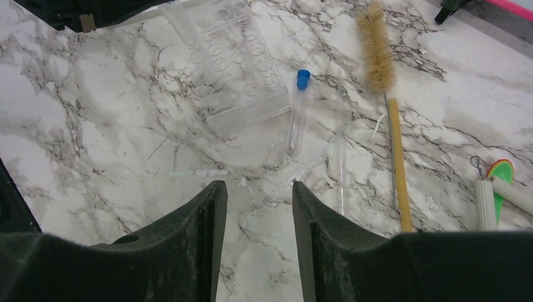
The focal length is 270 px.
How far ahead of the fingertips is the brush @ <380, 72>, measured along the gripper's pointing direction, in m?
about 0.13 m
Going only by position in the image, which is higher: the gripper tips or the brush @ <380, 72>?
the brush @ <380, 72>
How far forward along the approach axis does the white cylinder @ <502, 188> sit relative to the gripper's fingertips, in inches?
about 1 in
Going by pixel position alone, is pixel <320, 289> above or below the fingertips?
below
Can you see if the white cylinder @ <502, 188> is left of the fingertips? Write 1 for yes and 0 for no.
0
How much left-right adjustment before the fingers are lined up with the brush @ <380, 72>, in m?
right 0.11 m
